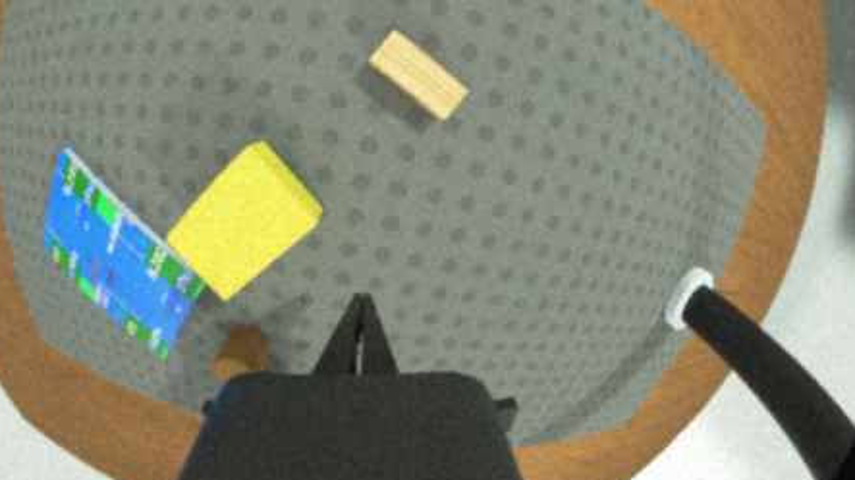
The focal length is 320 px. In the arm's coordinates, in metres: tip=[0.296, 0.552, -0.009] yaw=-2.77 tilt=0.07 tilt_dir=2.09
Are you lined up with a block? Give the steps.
Block: at (417, 76)
Where the gripper would land: (365, 236)
Offset right in the picture ≈ 0.038 m
Offset up in the picture ≈ 0.118 m
Picture right, in the arm's axes = (cos(yaw), sin(yaw)) = (cos(-2.77), sin(-2.77)) = (-0.932, -0.363)
Picture up, in the arm's axes = (-sin(yaw), cos(yaw)) = (0.363, -0.932)
Move = offset right · picture right + offset up · picture up = 0.038 · (-0.932, -0.363) + 0.118 · (0.363, -0.932) = (0.007, -0.124) m
Target = tip + move = (0.296, 0.552) + (0.007, -0.124) = (0.303, 0.428) m
Distance to move = √(0.007² + (-0.124)²) = 0.124 m
Lined up (within 0.02 m)? 0.124 ≥ 0.02, so no
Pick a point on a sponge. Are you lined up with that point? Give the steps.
Sponge: at (246, 218)
Where the gripper would land: (365, 236)
Offset right in the picture ≈ -0.080 m
Offset up in the picture ≈ 0.031 m
Picture right, in the arm's axes = (cos(yaw), sin(yaw)) = (cos(-2.77), sin(-2.77)) = (-0.932, -0.363)
Picture up, in the arm's axes = (-sin(yaw), cos(yaw)) = (0.363, -0.932)
Move = offset right · picture right + offset up · picture up = -0.080 · (-0.932, -0.363) + 0.031 · (0.363, -0.932) = (0.086, 0.000) m
Target = tip + move = (0.296, 0.552) + (0.086, 0.000) = (0.382, 0.552) m
Distance to move = √(0.086² + 0.000²) = 0.086 m
Lined up (within 0.02 m)? 0.086 ≥ 0.02, so no
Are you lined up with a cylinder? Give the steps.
Cylinder: at (242, 353)
Where the gripper would land: (365, 236)
Offset right in the picture ≈ -0.112 m
Offset up in the picture ≈ -0.091 m
Picture right, in the arm's axes = (cos(yaw), sin(yaw)) = (cos(-2.77), sin(-2.77)) = (-0.932, -0.363)
Picture up, in the arm's axes = (-sin(yaw), cos(yaw)) = (0.363, -0.932)
Move = offset right · picture right + offset up · picture up = -0.112 · (-0.932, -0.363) + (-0.091) · (0.363, -0.932) = (0.071, 0.125) m
Target = tip + move = (0.296, 0.552) + (0.071, 0.125) = (0.367, 0.677) m
Distance to move = √(0.071² + 0.125²) = 0.144 m
Lined up (within 0.02 m)? 0.144 ≥ 0.02, so no
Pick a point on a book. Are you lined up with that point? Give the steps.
Book: at (118, 257)
Where the gripper would land: (365, 236)
Offset right in the picture ≈ -0.245 m
Offset up in the picture ≈ -0.013 m
Picture right, in the arm's axes = (cos(yaw), sin(yaw)) = (cos(-2.77), sin(-2.77)) = (-0.932, -0.363)
Picture up, in the arm's axes = (-sin(yaw), cos(yaw)) = (0.363, -0.932)
Move = offset right · picture right + offset up · picture up = -0.245 · (-0.932, -0.363) + (-0.013) · (0.363, -0.932) = (0.224, 0.101) m
Target = tip + move = (0.296, 0.552) + (0.224, 0.101) = (0.520, 0.653) m
Distance to move = √(0.224² + 0.101²) = 0.246 m
Lined up (within 0.02 m)? 0.246 ≥ 0.02, so no
